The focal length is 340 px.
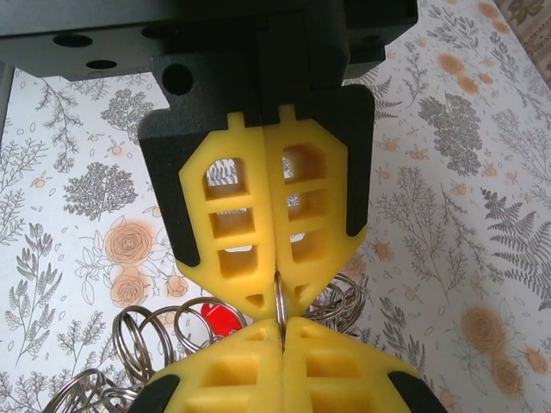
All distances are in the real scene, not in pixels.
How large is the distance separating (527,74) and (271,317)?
0.606 meters

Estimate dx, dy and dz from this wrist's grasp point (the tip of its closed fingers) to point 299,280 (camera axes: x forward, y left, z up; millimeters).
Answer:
(1, -5, 15)

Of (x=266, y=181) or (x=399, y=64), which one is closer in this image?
(x=266, y=181)

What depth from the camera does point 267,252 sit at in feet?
0.287

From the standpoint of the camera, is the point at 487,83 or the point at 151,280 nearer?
the point at 151,280

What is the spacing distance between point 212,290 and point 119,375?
0.720 ft

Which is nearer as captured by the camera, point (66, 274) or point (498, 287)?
point (66, 274)

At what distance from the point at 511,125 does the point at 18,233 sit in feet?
1.900

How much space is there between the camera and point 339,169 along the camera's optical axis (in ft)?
0.266

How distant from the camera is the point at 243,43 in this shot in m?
0.072

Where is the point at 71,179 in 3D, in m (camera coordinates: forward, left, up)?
(0.309, 0.192, 0.025)

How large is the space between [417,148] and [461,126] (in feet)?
0.269

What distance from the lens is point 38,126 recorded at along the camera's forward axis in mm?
325

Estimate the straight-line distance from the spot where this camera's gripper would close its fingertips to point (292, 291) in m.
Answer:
0.012

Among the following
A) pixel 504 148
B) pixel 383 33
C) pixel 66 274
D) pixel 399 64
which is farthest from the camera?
pixel 399 64

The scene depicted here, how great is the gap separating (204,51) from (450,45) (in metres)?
0.552

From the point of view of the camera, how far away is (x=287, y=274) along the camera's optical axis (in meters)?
0.092

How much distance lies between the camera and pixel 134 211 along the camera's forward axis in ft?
1.010

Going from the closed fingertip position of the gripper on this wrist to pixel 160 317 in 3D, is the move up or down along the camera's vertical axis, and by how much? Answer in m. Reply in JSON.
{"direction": "down", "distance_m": 0.055}

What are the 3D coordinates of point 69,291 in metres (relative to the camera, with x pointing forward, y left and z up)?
(0.270, 0.169, -0.069)

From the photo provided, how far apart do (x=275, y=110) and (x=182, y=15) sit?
0.025m

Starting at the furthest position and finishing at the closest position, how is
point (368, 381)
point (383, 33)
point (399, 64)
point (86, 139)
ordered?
1. point (399, 64)
2. point (86, 139)
3. point (383, 33)
4. point (368, 381)

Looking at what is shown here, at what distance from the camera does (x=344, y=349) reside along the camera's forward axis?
71 millimetres

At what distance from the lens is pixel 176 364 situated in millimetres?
68

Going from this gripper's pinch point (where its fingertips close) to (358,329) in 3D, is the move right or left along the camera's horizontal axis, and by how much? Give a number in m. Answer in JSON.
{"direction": "right", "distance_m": 0.071}

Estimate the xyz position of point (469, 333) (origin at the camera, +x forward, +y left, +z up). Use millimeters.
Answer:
(316, -182, -121)

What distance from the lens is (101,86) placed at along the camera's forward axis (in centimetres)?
35.9
